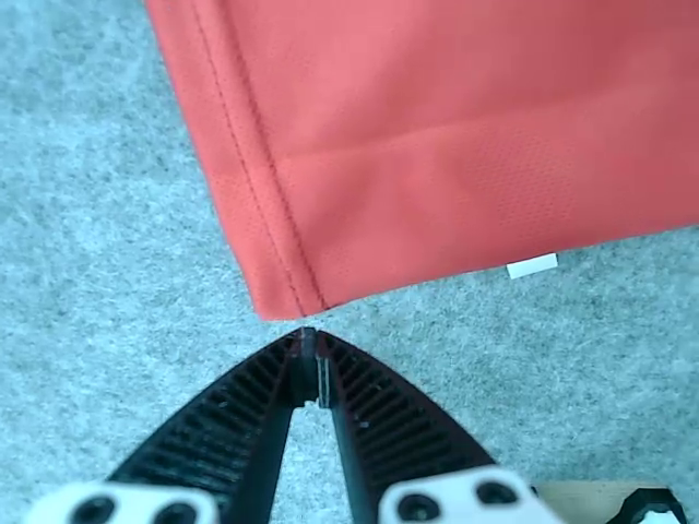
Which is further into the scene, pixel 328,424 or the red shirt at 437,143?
Pixel 328,424

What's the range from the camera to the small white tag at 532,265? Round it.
Around 15 cm

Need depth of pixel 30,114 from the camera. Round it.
Around 13 cm

